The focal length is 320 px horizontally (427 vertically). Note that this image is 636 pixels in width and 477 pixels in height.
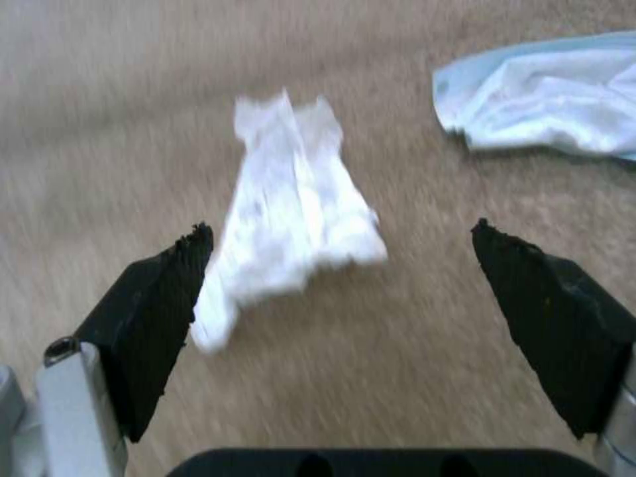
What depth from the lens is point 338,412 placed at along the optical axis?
141 millimetres

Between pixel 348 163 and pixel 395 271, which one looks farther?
pixel 348 163

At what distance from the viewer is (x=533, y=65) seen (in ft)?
0.608

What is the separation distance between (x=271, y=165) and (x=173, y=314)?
11.4cm

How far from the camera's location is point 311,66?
0.243m

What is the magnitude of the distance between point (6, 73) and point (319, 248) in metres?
0.370

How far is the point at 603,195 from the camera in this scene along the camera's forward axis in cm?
16.2

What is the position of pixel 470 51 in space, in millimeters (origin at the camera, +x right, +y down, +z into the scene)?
(104, -97, 220)

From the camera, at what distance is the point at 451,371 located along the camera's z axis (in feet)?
0.461

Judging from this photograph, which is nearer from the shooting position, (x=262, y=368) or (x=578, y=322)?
(x=578, y=322)

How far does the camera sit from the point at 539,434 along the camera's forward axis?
0.126m

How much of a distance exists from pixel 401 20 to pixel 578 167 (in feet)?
0.478

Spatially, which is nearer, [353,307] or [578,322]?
[578,322]

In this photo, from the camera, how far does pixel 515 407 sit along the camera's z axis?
13.1 cm

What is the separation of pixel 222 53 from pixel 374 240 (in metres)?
0.199

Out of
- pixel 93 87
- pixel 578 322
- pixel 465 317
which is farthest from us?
pixel 93 87

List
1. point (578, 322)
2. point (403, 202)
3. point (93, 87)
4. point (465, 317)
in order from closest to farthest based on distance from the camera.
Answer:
1. point (578, 322)
2. point (465, 317)
3. point (403, 202)
4. point (93, 87)

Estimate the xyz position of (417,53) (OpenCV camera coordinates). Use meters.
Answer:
(0.070, -0.099, 0.229)

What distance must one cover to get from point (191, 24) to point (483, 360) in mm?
311

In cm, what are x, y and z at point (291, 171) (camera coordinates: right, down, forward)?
(-1.6, -2.9, 18.8)

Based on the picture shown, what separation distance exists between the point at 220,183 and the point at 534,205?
18.2cm

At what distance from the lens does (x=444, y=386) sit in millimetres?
139

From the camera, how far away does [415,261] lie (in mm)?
165
